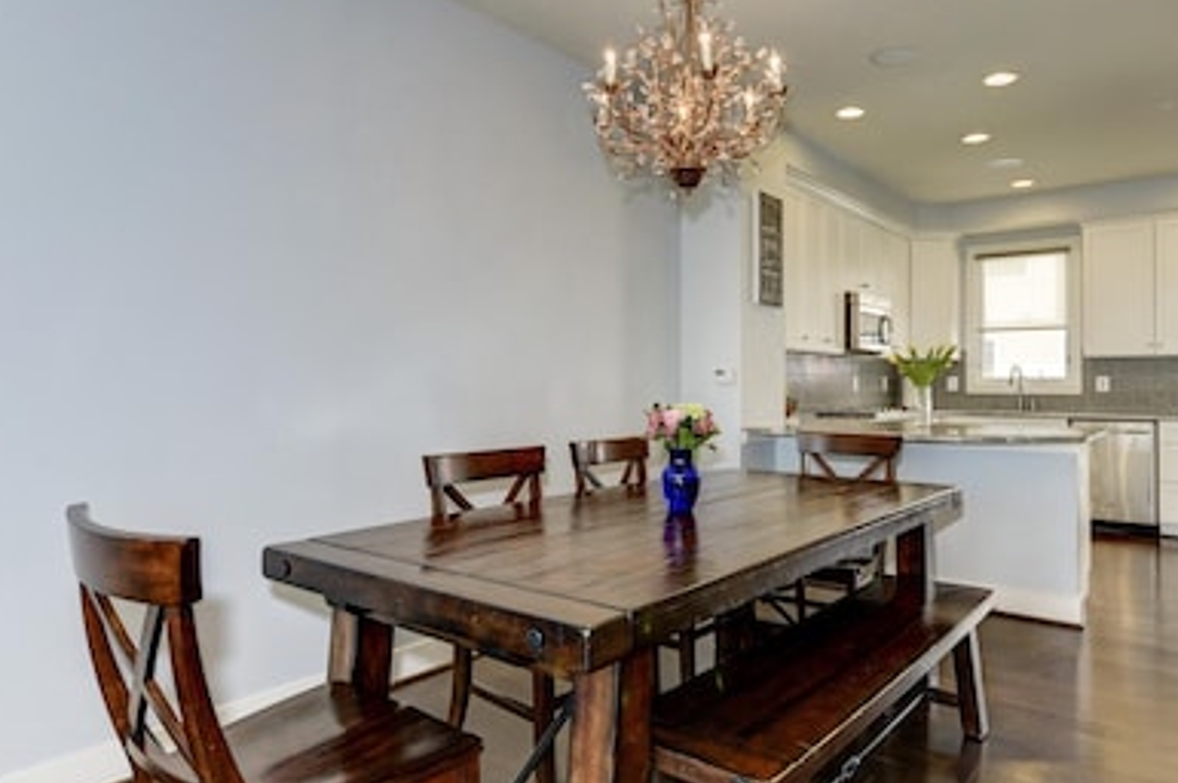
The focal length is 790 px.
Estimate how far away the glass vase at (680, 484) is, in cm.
232.7
